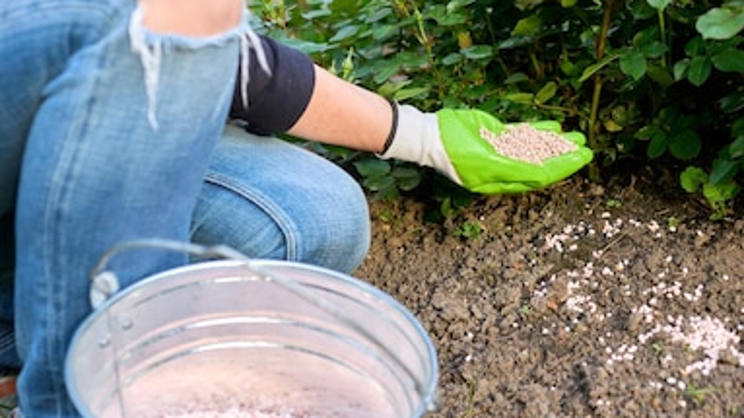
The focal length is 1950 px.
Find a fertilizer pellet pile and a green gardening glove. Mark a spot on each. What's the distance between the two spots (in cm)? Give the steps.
Fertilizer pellet pile: pixel (529, 142), depth ≈ 187.1 cm
Green gardening glove: pixel (486, 150), depth ≈ 183.7 cm
Gap in the image plane ≈ 4.0 cm
Depth gap = 187.1 - 183.7 = 3.4 cm
Total distance = sqrt(gap in the image plane^2 + depth gap^2) = sqrt(4.0^2 + 3.4^2) = 5.2 cm
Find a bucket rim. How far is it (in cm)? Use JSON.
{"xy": [251, 271], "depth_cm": 155.5}
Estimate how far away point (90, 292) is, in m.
1.521
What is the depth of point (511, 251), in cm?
193.7
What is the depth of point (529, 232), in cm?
195.9
